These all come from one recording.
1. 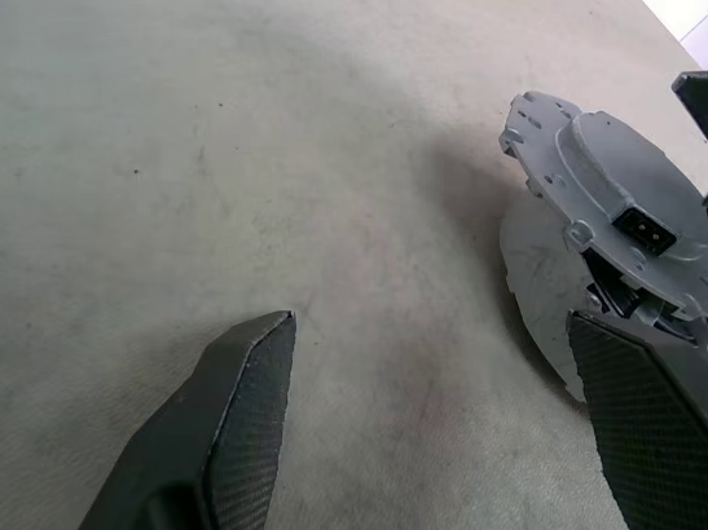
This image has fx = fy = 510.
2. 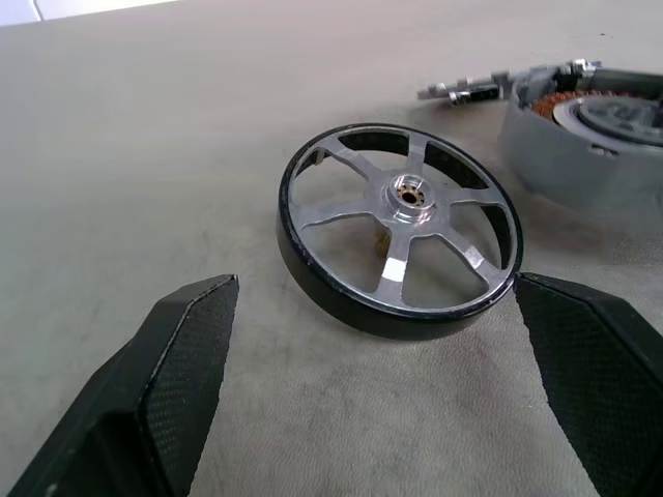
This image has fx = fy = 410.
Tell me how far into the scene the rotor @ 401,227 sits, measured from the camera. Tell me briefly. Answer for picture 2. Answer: Looks like 0.109 m.
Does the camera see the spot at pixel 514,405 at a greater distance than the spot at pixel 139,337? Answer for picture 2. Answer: yes
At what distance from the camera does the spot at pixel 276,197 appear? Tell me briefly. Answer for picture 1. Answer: Maybe 0.124 m.
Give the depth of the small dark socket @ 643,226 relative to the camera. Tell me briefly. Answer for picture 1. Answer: 0.128 m.
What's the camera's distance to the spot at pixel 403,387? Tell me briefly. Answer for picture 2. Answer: Roughly 0.100 m from the viewpoint.
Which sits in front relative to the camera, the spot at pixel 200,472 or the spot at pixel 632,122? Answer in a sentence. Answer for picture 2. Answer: The spot at pixel 200,472 is closer.
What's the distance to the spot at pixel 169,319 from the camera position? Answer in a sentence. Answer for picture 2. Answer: The spot at pixel 169,319 sits about 0.071 m away.
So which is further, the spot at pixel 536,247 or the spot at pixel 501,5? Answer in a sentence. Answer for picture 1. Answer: The spot at pixel 501,5 sits farther back.
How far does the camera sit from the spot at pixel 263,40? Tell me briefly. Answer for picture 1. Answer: Roughly 0.158 m.
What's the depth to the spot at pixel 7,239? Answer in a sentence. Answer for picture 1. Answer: It's about 0.090 m away.
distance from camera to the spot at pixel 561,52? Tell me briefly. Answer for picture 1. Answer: Around 0.295 m.
